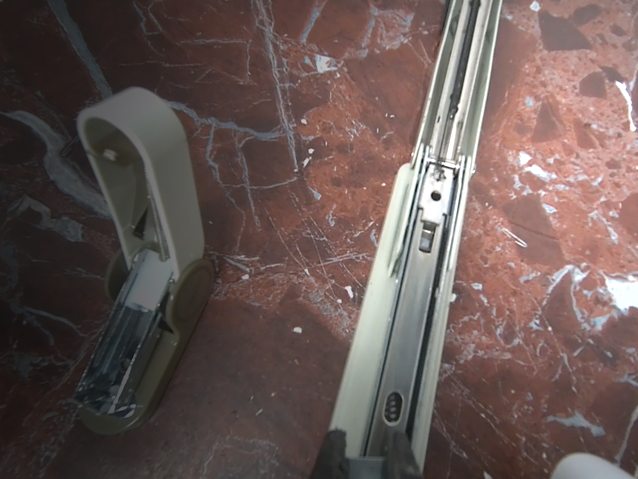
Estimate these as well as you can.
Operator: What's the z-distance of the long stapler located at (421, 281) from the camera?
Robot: 12.1 cm
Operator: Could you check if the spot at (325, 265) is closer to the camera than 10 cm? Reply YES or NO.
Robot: NO
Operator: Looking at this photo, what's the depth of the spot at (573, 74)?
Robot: 17.1 cm
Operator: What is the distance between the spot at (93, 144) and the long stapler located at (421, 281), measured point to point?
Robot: 10.4 cm
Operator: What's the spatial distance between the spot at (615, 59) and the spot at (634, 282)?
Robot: 11.3 cm
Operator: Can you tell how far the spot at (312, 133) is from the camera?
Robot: 17.4 cm
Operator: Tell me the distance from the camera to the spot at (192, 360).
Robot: 14.9 cm
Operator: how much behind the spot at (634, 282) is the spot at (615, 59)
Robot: 3.2 cm
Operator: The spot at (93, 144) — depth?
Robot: 10.5 cm
